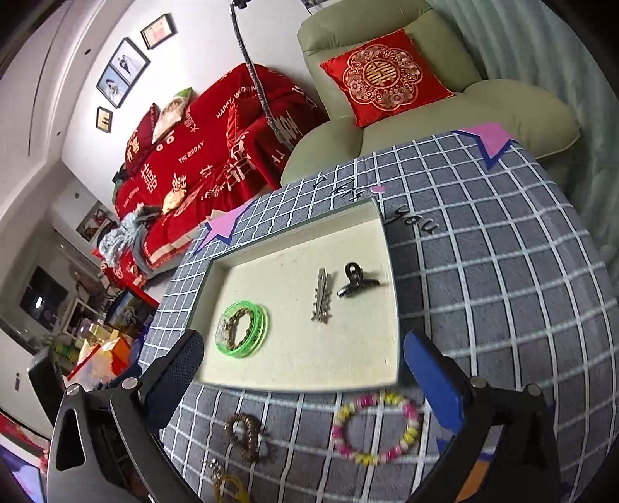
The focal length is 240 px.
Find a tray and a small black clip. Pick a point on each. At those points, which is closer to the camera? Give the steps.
Tray: at (353, 351), depth ≈ 20.7 cm
Small black clip: at (358, 283), depth ≈ 23.1 cm
Comparison: 20.7 < 23.1
Closer to the camera: tray
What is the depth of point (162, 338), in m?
0.412
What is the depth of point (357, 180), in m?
0.366
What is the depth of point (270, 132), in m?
0.852
